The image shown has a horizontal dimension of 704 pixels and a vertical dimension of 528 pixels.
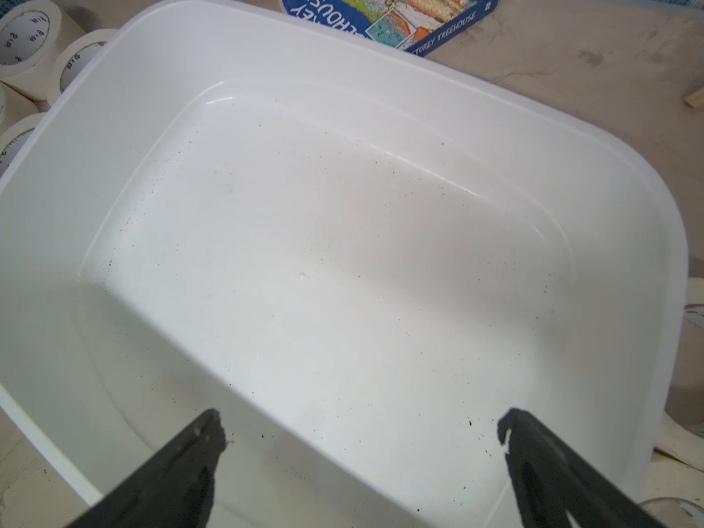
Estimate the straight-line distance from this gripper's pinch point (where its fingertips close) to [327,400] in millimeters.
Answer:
172

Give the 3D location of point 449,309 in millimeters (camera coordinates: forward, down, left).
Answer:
(252, 36, -85)

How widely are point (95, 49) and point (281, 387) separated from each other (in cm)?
43.6

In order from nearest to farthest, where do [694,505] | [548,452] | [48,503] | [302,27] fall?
[548,452]
[694,505]
[302,27]
[48,503]

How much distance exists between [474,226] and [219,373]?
0.26 meters

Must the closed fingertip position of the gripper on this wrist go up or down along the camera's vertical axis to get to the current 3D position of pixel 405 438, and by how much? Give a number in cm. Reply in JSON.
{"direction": "down", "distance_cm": 8.0}

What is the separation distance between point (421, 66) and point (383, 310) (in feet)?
0.60

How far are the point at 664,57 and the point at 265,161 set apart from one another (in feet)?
1.33

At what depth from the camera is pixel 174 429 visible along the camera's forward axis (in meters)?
0.27

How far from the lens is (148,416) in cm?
27.0

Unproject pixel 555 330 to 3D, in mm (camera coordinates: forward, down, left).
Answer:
(233, 50, -165)

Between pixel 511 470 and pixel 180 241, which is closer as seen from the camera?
pixel 511 470

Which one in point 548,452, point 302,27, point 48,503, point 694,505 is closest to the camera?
point 548,452

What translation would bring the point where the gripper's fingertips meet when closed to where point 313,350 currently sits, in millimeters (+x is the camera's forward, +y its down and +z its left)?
(170, 22, 39)

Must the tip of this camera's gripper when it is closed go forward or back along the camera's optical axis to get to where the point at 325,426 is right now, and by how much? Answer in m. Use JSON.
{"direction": "forward", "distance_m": 0.155}

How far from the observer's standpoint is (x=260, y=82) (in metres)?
0.34

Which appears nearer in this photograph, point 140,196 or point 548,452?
point 548,452

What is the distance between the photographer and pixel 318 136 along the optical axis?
1.030 ft

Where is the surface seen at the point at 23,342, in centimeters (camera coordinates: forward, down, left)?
(25.0, 5.9, 26.3)

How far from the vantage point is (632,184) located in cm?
17.3

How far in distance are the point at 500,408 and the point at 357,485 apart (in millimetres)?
127

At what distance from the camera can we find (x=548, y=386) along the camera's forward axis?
8.80 inches

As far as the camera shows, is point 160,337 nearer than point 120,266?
Yes

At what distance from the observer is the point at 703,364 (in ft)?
0.69

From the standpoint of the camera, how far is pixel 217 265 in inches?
11.91

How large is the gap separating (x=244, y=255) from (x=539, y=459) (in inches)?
10.90

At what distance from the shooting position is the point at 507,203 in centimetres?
26.2
